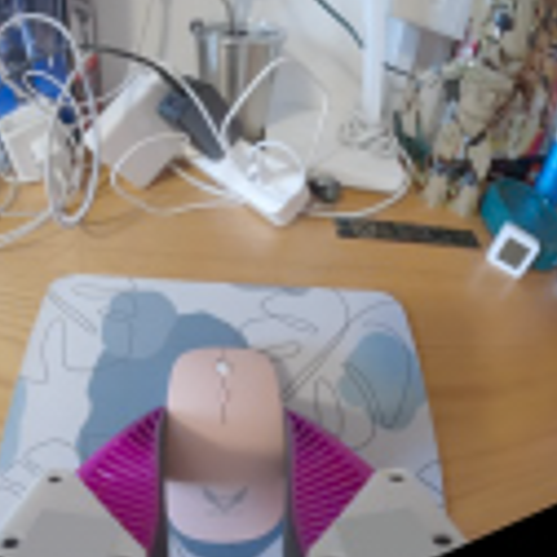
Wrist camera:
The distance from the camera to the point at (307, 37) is 37.0 centimeters.
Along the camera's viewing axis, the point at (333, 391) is 23.2 centimeters out.
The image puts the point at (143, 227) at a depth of 30.1 centimeters.
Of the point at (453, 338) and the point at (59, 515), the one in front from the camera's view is the point at (59, 515).
